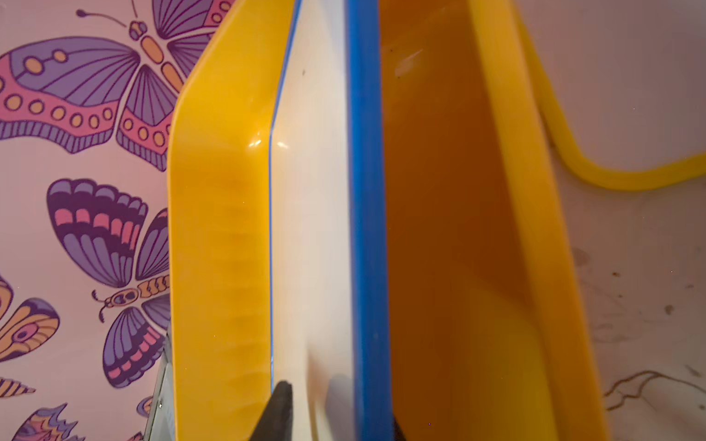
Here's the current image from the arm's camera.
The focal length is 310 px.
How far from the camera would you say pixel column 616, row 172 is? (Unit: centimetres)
11.5 cm
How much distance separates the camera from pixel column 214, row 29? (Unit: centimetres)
31.7 cm
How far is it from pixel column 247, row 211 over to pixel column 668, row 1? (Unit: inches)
10.0 in
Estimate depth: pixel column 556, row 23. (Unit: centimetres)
12.7 cm
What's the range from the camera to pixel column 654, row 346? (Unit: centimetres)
11.0 cm
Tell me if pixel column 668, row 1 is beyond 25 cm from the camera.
no
